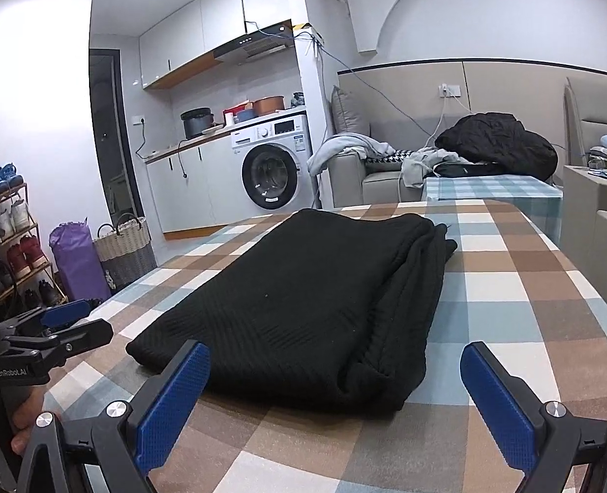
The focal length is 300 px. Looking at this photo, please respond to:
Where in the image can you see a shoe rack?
(21,234)

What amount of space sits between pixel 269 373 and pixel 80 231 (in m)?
2.044

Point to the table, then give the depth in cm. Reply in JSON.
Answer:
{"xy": [543, 365], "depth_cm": 15.3}

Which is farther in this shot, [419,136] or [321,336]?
[419,136]

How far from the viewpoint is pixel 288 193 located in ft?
7.995

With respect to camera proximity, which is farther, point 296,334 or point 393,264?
point 393,264

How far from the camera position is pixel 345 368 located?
0.172m

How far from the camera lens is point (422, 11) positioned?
217.0cm

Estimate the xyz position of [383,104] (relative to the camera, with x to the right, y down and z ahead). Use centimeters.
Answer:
(74.4, -138.4, 260.3)

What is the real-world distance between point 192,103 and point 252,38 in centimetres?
143.7

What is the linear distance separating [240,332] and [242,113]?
2878 mm

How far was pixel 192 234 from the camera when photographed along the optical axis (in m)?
3.387

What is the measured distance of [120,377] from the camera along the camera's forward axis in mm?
243

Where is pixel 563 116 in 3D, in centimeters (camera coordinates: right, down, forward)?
(247.0, -133.7, 189.8)

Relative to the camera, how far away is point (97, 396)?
0.215m

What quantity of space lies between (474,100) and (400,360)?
3000 millimetres

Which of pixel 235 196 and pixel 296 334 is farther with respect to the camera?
pixel 235 196

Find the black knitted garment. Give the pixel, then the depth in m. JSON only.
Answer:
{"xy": [312, 306], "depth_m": 0.249}

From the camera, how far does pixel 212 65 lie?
10.111 ft

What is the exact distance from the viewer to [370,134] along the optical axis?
2.692m
